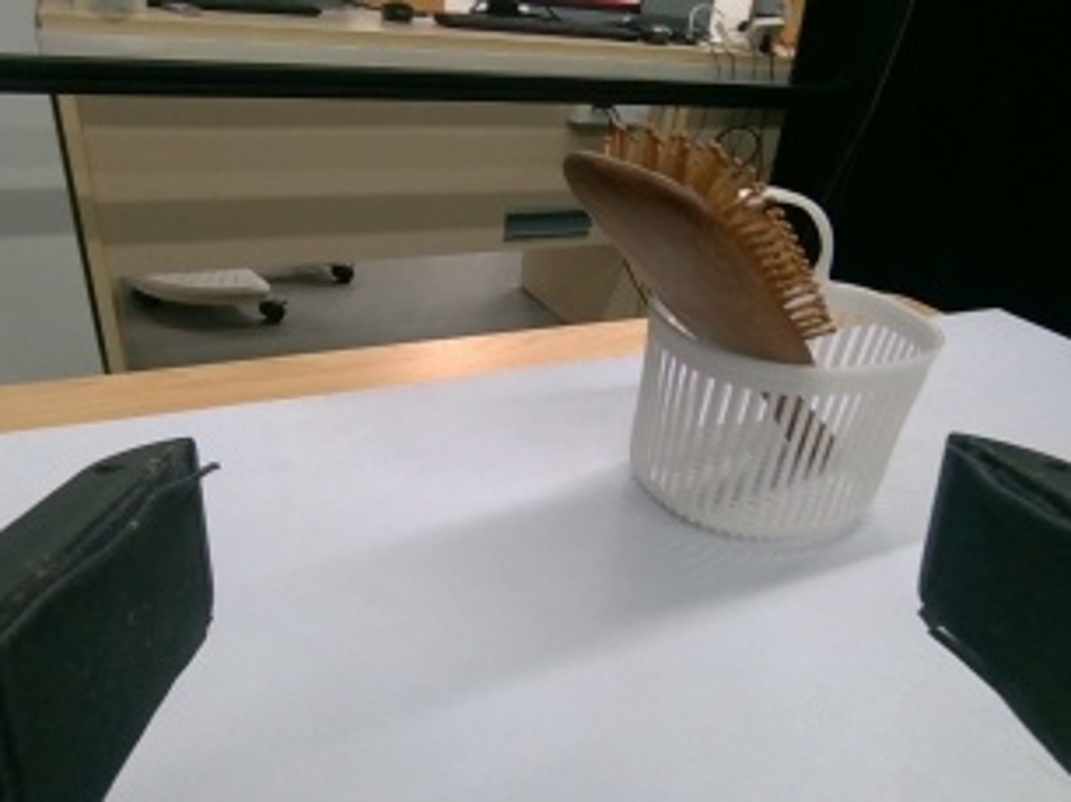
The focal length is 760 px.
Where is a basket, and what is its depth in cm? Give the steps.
Pixel: (764, 436)
Endpoints: (642, 389), (902, 425)
Apparent size = sqrt((902 - 642)**2 + (425 - 389)**2) = 262 px
Physical size ~ 11.3 cm
Distance = focal length * physical size / apparent size = 760 * 11.3 / 262 = 32.8 cm
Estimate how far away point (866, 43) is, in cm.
132.6
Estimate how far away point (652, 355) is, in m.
0.343
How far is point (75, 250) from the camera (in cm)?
125.9
